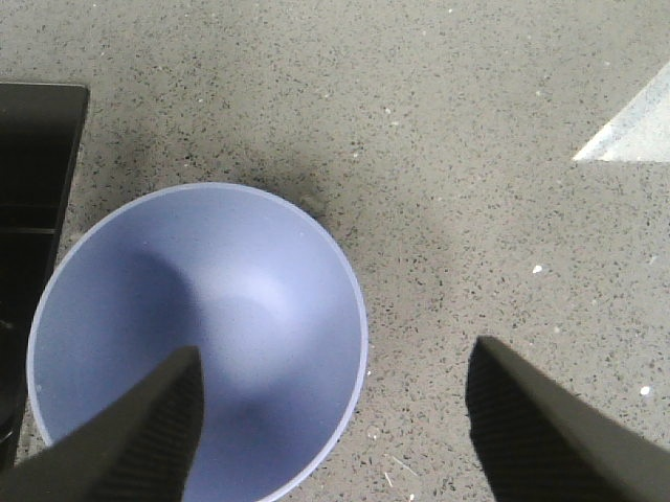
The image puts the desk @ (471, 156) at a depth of 33.8 cm.
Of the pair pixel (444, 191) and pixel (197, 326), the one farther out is pixel (444, 191).
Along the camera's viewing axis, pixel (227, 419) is 26.9 cm out.
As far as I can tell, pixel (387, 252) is 31.5 cm from the camera.
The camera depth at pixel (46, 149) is 32.5 cm.
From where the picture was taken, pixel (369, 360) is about 29.6 cm away.
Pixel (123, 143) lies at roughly 33.3 cm from the camera.
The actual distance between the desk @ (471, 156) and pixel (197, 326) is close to 20.2 cm.
